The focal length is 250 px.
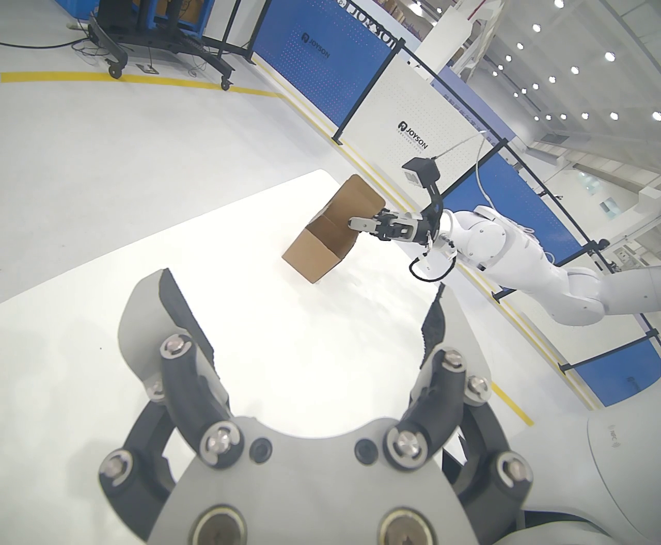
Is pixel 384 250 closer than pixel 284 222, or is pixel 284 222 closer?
pixel 284 222

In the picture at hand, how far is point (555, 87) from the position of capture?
4.031 metres

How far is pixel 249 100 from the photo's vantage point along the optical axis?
2310mm

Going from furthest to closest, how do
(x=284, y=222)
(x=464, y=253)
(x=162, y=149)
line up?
(x=162, y=149)
(x=284, y=222)
(x=464, y=253)

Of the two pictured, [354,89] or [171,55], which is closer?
[171,55]

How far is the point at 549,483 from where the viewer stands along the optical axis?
385 millimetres

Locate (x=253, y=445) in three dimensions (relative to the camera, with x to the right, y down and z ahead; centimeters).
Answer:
(-1.6, 4.2, 6.0)

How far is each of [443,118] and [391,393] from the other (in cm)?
302.5

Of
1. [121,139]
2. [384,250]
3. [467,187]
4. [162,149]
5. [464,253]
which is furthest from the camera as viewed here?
[467,187]

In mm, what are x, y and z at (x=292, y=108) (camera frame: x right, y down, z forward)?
(-282, -1988, 2851)

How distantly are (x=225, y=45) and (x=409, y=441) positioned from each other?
386.3cm

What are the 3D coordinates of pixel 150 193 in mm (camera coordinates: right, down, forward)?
(-765, -386, 1113)

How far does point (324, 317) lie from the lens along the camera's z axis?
443 millimetres

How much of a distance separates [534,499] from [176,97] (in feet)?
8.190

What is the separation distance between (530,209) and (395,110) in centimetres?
182.3

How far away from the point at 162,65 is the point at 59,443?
8.582 feet

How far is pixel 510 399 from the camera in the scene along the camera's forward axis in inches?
77.72

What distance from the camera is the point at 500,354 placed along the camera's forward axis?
232.1 cm

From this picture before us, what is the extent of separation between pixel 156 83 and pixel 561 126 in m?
6.671

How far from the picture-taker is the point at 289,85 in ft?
9.957

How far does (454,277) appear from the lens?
2783 millimetres

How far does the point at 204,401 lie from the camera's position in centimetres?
7.0

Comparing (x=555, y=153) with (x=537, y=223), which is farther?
(x=555, y=153)
